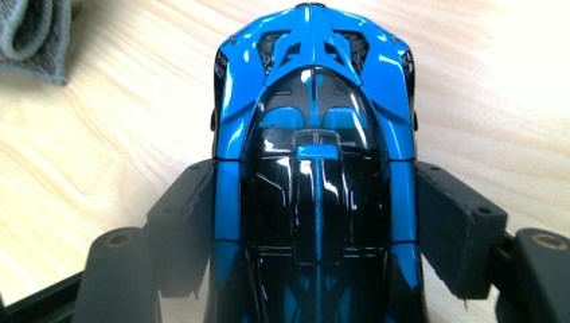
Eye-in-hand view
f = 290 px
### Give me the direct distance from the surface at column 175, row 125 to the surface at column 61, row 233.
78 millimeters

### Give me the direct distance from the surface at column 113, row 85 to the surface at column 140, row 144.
50 millimeters

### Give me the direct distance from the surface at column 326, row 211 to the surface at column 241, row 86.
42 millimeters

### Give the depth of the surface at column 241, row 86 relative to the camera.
84 millimeters

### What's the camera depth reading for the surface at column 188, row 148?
155 millimeters

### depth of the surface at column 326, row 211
76 millimeters

